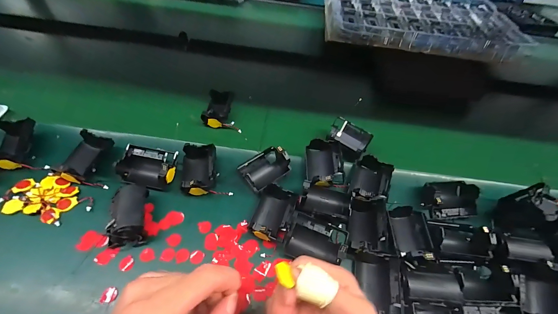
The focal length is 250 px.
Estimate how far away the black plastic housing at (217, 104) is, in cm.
46.5
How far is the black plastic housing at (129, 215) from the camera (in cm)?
32.2
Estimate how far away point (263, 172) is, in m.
0.361
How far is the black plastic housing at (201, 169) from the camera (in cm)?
37.1
